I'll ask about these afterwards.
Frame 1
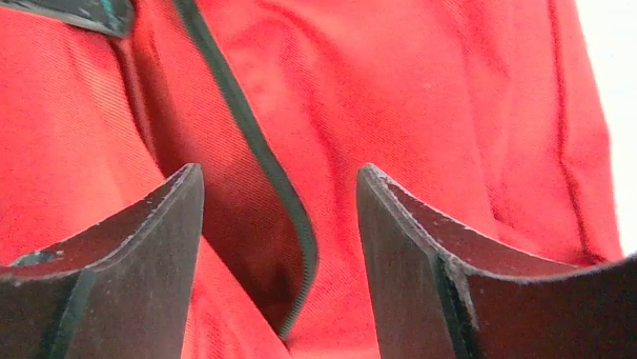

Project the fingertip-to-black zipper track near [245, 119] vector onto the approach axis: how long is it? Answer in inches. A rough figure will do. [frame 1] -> Roughly 2 inches.
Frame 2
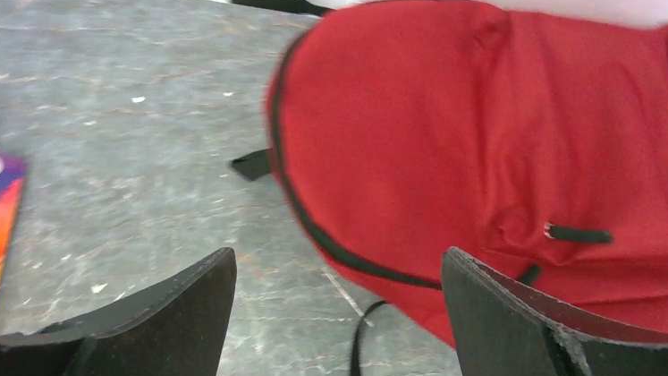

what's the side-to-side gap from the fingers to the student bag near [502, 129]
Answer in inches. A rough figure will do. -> Roughly 6 inches to the right.
